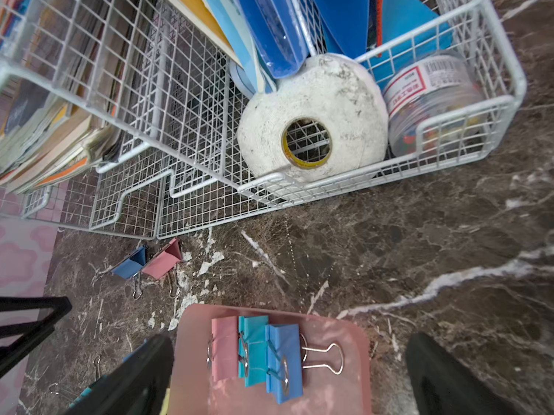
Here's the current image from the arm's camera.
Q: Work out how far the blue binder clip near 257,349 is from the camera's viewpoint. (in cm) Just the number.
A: 21.8
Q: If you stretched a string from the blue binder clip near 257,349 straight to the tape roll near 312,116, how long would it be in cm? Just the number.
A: 18.8
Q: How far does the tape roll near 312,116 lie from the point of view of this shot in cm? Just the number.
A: 18.4
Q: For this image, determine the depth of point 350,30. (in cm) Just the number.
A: 20.5
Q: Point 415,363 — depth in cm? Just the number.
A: 8.8
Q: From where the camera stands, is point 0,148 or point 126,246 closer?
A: point 0,148
